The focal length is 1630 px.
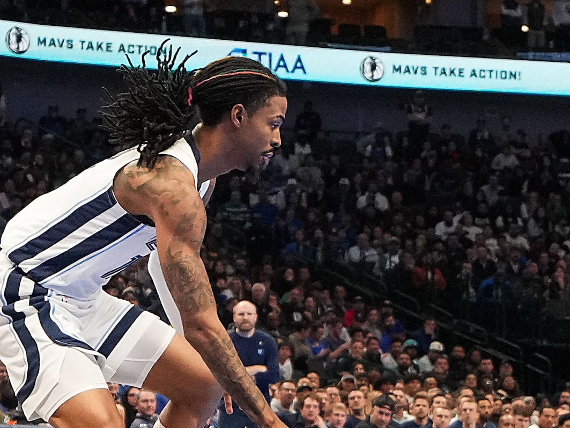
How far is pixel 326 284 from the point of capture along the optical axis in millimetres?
25332

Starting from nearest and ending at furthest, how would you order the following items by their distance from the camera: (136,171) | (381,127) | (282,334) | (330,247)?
(136,171)
(282,334)
(330,247)
(381,127)

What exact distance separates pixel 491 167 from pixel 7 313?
993 inches

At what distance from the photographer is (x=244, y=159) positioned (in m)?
5.66

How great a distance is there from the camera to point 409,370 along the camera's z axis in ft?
66.3

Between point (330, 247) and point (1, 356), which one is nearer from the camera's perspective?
point (1, 356)

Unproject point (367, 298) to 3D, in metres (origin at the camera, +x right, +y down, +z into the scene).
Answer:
(1.28, 1.31, 25.21)

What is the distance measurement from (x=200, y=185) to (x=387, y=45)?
87.9 feet

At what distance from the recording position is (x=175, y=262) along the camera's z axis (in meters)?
5.17

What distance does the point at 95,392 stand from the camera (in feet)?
17.7

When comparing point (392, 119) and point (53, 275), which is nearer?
point (53, 275)

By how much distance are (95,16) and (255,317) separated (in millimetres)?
17768

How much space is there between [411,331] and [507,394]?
4.85 metres

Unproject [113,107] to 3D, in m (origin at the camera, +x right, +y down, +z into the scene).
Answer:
(-0.61, -0.38, 5.89)

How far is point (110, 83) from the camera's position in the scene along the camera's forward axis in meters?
32.4

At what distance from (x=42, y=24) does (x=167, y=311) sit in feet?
79.5

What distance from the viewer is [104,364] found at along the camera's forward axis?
5.68 metres

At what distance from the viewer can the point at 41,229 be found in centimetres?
560

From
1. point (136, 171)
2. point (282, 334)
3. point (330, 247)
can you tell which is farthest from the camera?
point (330, 247)

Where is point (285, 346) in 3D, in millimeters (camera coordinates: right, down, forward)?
(9, 1584, 19613)

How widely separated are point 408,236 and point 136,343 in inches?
860

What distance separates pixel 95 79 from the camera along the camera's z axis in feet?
106

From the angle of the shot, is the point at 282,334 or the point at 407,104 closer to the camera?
the point at 282,334
